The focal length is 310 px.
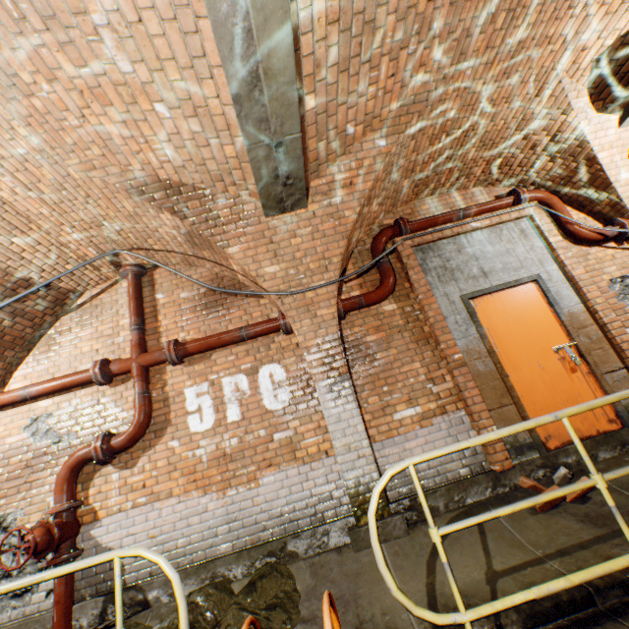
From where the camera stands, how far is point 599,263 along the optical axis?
4789 mm

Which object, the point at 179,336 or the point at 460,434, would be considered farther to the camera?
the point at 179,336

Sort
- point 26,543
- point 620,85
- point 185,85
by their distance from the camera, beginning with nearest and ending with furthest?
1. point 185,85
2. point 26,543
3. point 620,85

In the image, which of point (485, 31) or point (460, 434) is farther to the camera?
point (460, 434)

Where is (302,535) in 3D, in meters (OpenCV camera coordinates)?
(-0.14, 2.50, 3.57)

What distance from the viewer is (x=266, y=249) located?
13.7ft

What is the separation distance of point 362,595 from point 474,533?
1.28 m

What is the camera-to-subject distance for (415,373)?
4.29 meters

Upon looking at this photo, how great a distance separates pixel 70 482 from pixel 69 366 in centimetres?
157

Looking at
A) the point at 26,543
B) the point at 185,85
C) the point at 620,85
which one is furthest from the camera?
the point at 620,85

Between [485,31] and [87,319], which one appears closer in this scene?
[485,31]

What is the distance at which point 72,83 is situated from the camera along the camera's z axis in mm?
2562

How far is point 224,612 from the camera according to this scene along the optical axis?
117 inches

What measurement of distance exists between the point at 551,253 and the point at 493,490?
11.6 feet

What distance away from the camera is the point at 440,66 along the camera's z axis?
3338 millimetres

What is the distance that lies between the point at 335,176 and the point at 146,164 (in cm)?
213

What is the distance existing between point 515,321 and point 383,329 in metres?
1.84

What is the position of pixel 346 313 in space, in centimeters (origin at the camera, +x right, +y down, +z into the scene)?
(47, -2, 465)

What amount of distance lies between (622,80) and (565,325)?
309 centimetres

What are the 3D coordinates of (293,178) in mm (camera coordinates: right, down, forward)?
(-239, -1540, 3559)

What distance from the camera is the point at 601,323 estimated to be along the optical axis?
4.32 metres

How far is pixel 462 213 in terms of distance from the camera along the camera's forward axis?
5035mm

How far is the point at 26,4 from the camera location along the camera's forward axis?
210cm
